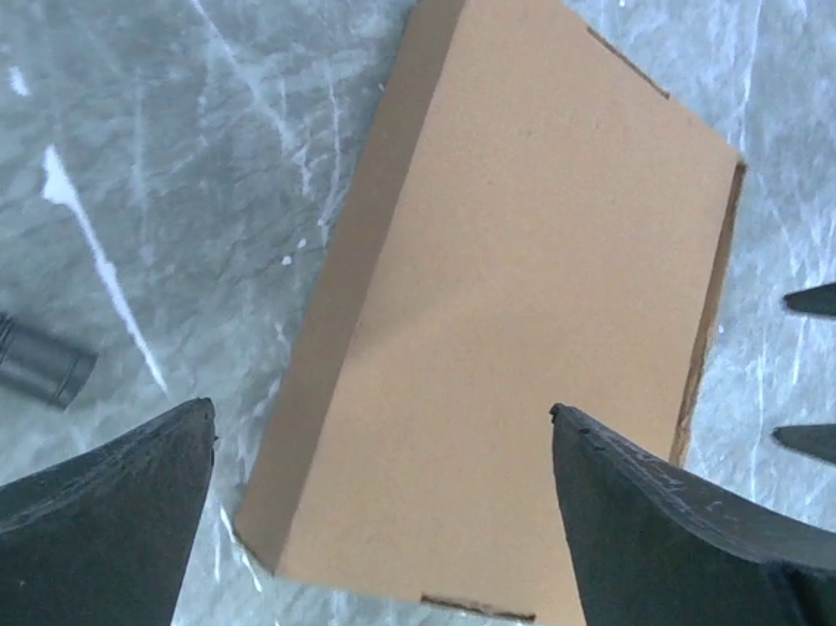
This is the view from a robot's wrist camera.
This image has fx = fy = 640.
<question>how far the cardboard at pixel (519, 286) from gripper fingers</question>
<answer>13.2 cm</answer>
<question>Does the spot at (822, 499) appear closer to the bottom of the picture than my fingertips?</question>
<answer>yes</answer>
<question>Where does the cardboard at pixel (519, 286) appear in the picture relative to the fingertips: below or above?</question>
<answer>above</answer>
